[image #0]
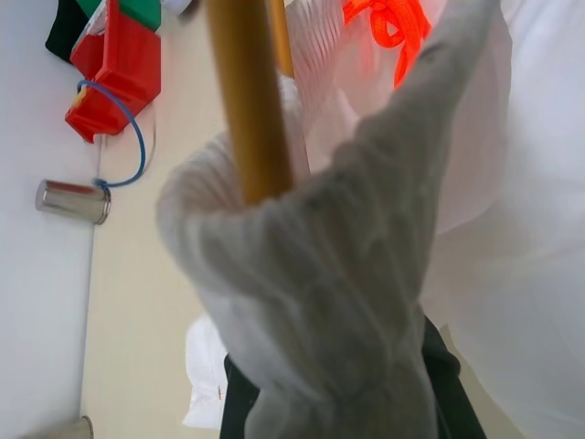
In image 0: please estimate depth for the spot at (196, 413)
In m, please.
Approx. 0.285 metres

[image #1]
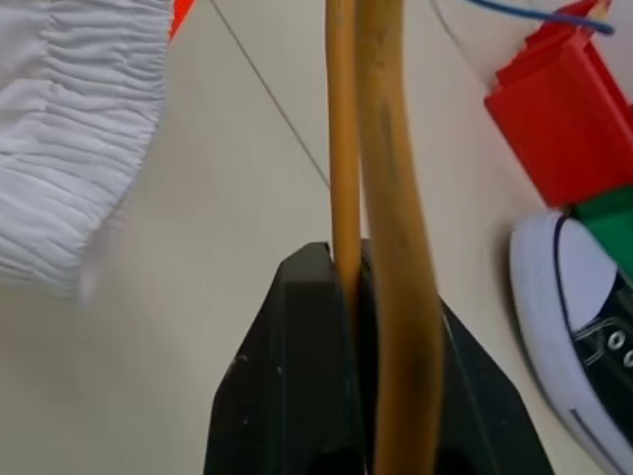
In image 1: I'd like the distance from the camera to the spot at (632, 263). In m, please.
Approx. 0.468 metres

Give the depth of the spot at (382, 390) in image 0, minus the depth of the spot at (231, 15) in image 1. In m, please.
-0.203 metres

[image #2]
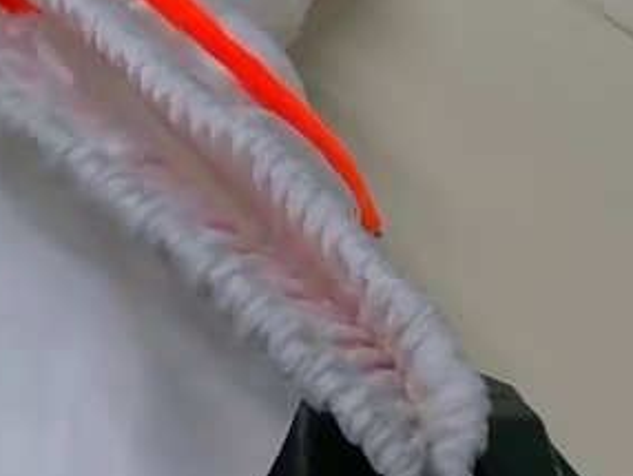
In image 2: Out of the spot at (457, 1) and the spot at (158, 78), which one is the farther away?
The spot at (457, 1)

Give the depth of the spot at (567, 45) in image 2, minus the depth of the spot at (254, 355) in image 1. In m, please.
0.183 metres

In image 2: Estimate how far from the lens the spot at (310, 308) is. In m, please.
Approx. 0.072 metres

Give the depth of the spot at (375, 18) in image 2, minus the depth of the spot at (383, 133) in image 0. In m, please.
0.171 metres

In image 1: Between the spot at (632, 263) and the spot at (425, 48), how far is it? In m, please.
Approx. 0.225 metres

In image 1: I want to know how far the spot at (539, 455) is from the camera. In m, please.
Approx. 0.063 metres

